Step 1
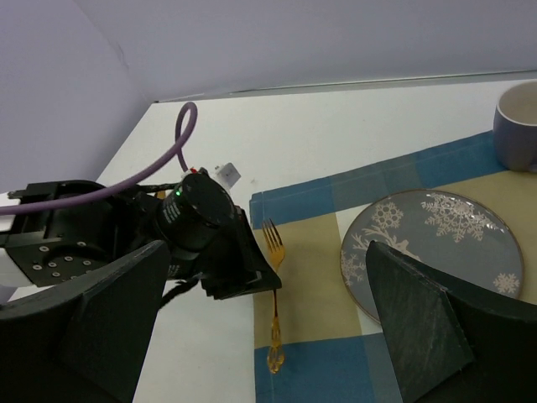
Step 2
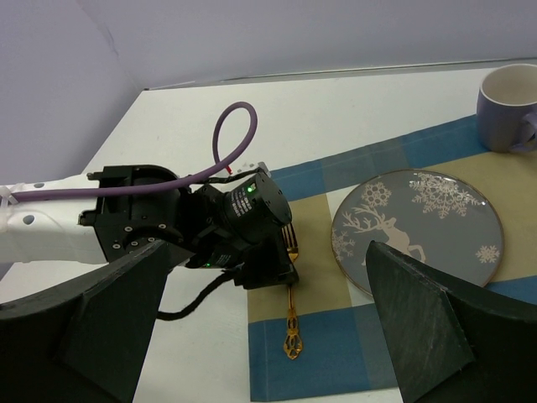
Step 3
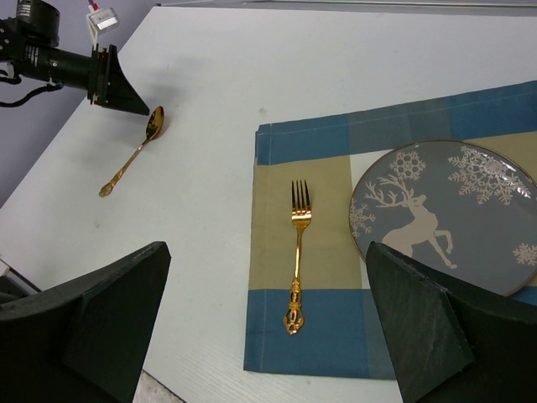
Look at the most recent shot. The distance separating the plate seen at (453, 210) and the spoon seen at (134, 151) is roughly 55 cm.
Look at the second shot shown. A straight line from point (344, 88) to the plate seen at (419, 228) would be 36 cm long.
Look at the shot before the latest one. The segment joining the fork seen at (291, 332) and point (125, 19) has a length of 84 cm.
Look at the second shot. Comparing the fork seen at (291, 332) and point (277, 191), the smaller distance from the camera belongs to point (277, 191).
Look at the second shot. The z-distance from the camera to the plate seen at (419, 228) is 45 cm.
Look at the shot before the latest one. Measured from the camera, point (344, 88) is 69 cm away.
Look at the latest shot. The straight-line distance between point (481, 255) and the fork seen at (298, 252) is 21 cm.
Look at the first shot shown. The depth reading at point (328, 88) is 74 cm.
